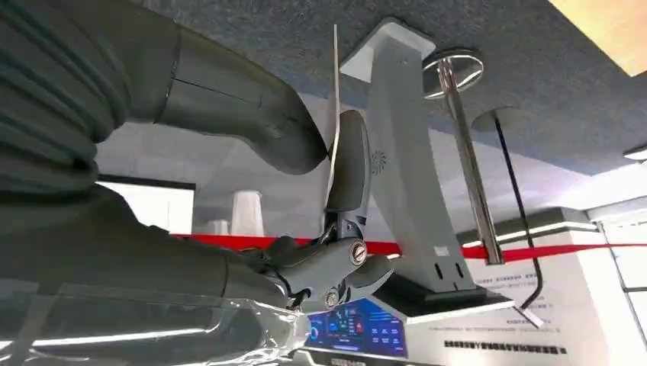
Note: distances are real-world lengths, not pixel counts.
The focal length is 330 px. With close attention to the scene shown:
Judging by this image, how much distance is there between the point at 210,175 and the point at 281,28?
150.4 cm

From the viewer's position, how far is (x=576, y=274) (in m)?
4.193

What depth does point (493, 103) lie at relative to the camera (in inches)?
74.76

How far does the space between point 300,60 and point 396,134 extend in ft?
1.799

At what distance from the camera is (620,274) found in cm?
465.5

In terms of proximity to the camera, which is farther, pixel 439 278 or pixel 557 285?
pixel 557 285

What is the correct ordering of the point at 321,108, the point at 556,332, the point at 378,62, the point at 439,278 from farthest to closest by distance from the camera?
the point at 556,332, the point at 321,108, the point at 378,62, the point at 439,278

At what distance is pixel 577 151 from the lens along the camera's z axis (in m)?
2.714

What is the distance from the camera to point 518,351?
4554 millimetres

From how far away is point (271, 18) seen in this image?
1.160m

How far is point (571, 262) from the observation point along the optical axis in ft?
13.960

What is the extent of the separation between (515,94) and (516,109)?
0.193m

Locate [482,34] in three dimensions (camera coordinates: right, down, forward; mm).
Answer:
(656, -624, 1354)

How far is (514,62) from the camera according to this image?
1.553 meters

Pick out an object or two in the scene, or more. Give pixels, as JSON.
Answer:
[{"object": "thin card", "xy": [335, 91]}]

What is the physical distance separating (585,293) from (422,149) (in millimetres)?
4379

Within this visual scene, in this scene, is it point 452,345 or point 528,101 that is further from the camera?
point 452,345

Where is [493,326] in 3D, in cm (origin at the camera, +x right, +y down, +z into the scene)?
(253.1, 211.9, 489.6)
